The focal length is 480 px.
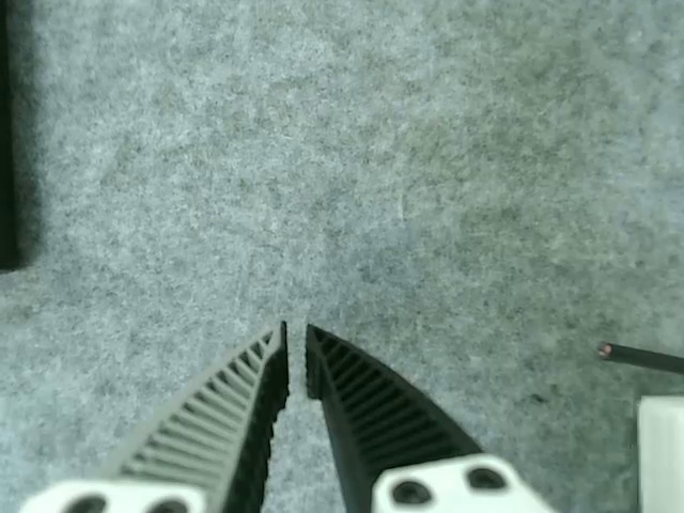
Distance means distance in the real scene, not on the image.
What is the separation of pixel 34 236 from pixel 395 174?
0.406ft

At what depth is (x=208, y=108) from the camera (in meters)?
0.165

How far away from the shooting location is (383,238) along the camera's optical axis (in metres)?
0.161

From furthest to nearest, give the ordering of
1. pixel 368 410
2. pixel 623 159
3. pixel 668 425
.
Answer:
pixel 623 159 > pixel 668 425 > pixel 368 410

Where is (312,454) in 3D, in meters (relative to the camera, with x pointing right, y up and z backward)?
(-0.009, -0.064, -0.158)

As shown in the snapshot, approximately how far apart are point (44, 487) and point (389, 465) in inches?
5.43

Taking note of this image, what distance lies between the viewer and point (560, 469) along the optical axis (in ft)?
0.511

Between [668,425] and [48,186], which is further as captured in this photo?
[48,186]

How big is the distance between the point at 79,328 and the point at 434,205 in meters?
0.126

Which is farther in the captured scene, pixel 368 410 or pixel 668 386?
pixel 668 386

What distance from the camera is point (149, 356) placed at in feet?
0.528

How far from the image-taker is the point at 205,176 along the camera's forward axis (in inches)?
6.43

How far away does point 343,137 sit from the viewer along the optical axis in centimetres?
16.4

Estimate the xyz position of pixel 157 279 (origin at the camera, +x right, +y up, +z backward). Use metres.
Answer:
(-0.061, -0.007, -0.162)

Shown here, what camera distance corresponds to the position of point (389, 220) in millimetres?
161

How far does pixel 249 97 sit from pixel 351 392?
0.109 m

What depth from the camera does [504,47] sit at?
16.4 centimetres

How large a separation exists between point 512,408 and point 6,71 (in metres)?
0.205

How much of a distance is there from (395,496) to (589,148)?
13.7cm

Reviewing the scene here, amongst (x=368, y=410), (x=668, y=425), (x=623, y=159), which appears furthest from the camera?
(x=623, y=159)

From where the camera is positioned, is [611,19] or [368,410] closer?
[368,410]

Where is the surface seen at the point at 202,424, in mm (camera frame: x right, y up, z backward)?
(-25, -31, -88)

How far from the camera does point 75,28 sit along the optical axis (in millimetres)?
168
